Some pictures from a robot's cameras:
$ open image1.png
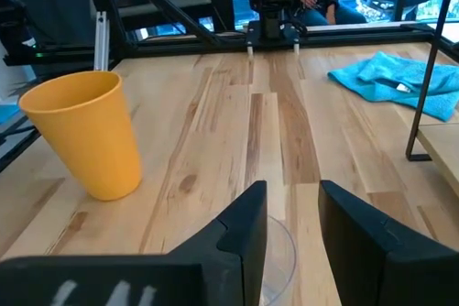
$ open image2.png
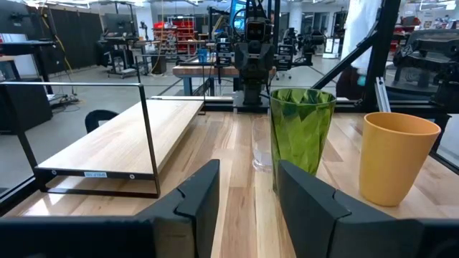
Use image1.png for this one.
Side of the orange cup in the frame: left.
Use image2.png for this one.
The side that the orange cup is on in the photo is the right.
